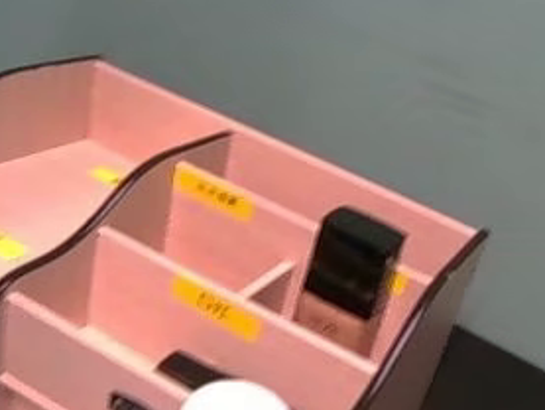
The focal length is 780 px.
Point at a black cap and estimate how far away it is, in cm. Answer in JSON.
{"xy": [359, 247], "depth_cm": 35.8}
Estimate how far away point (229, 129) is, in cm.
46.4
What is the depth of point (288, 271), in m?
0.410
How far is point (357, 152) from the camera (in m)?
0.613
